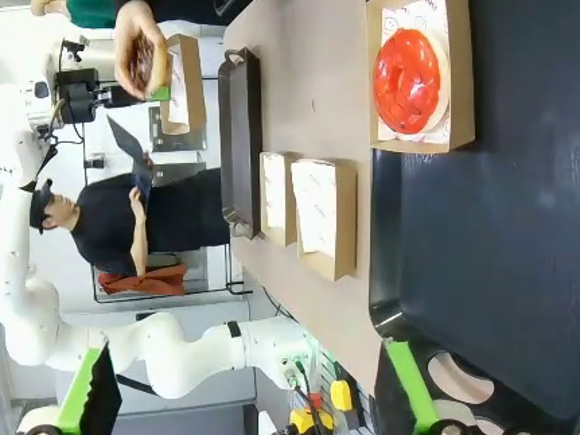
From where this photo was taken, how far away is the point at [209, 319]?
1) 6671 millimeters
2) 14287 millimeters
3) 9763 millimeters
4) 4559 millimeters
4)
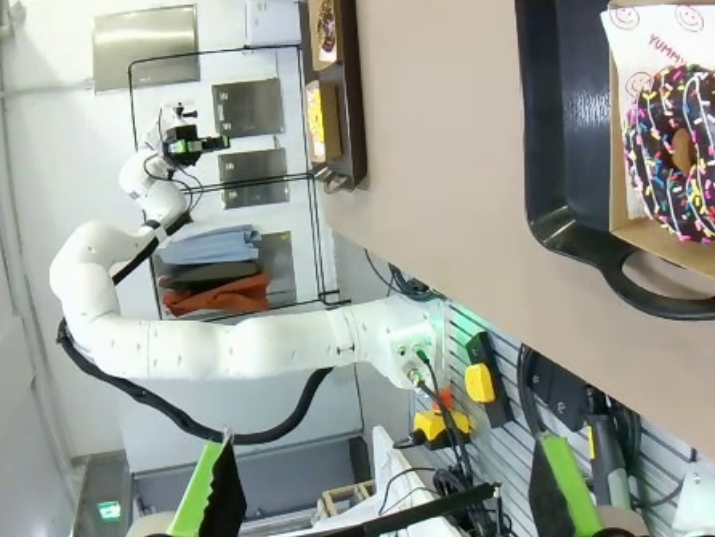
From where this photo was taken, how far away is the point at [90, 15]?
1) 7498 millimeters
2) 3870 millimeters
2)
